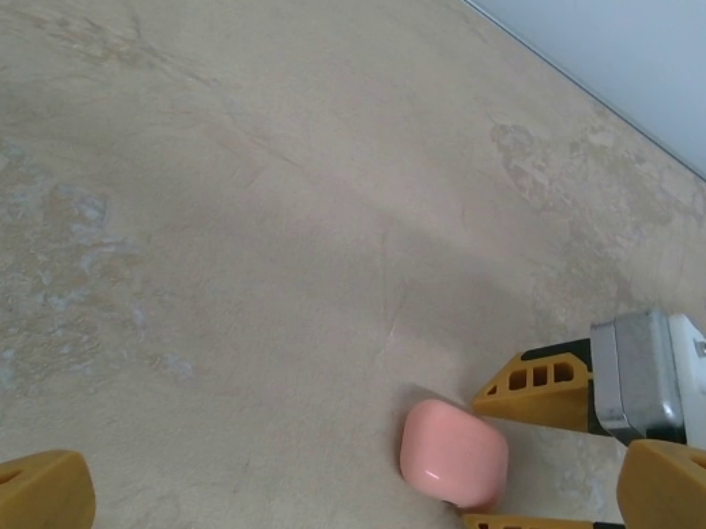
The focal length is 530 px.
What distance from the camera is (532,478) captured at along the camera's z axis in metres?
0.297

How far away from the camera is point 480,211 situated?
1.222 feet

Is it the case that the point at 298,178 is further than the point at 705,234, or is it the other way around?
the point at 705,234

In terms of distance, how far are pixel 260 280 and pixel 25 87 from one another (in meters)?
0.135

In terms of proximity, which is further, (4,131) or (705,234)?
(705,234)

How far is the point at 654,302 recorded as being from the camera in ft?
1.473

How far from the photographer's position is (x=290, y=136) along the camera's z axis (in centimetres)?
30.6

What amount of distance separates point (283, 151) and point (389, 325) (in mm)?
113

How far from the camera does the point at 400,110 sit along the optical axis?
370mm

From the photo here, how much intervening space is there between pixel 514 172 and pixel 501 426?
8.06 inches

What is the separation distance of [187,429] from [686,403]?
0.586 ft

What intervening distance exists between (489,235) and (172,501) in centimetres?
25.8

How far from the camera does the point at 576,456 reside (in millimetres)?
322

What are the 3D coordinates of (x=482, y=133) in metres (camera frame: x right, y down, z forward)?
(0.100, -0.101, 0.414)

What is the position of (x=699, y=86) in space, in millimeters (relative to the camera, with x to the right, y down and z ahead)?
(410, -210, 630)

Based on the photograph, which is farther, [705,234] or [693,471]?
[705,234]

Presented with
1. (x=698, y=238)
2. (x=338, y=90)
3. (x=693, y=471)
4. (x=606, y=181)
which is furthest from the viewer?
(x=698, y=238)

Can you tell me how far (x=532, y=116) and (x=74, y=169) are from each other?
1.239 feet

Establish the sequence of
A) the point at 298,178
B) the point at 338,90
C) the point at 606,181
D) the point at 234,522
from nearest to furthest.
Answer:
the point at 234,522 < the point at 298,178 < the point at 338,90 < the point at 606,181

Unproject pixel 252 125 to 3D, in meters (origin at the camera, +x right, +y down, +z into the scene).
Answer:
(-0.056, -0.077, 0.294)

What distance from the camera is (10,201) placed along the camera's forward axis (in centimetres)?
21.1

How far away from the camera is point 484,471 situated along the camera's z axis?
0.255 m

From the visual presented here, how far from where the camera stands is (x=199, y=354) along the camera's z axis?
0.742ft
